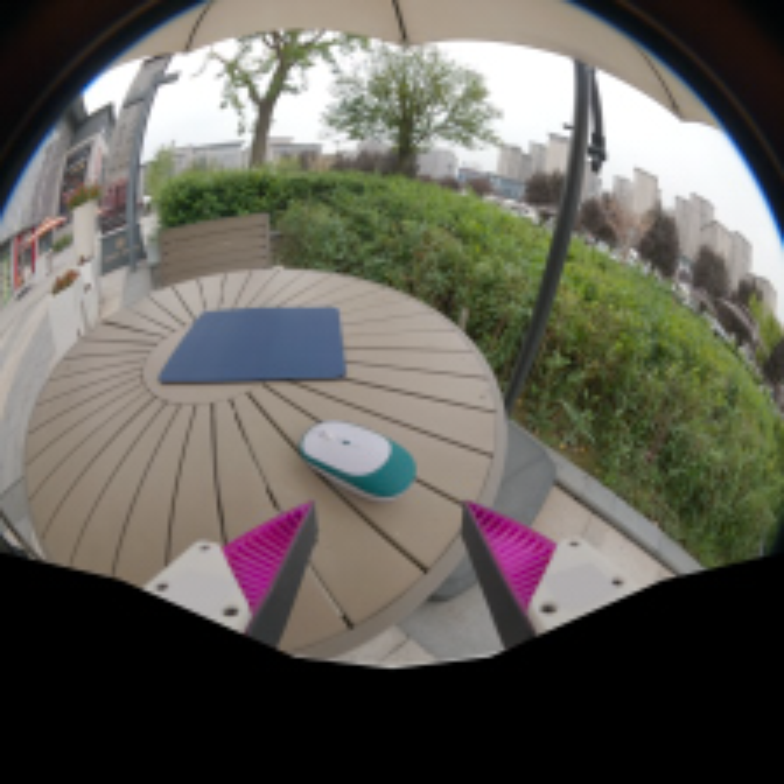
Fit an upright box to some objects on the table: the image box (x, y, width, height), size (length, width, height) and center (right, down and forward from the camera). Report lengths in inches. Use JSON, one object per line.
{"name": "white and teal mouse", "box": [301, 420, 115, 80], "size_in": [3.8, 2.1, 1.1], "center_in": [-1.2, 2.4, 10.1]}

